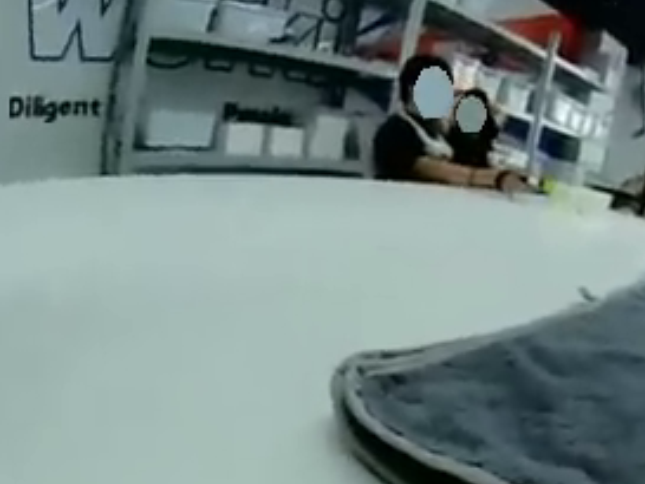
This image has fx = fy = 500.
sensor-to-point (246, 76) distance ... 2.935m.
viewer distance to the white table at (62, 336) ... 0.296m.
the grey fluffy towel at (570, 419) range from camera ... 0.214m.
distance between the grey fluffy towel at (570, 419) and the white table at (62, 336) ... 0.309m.
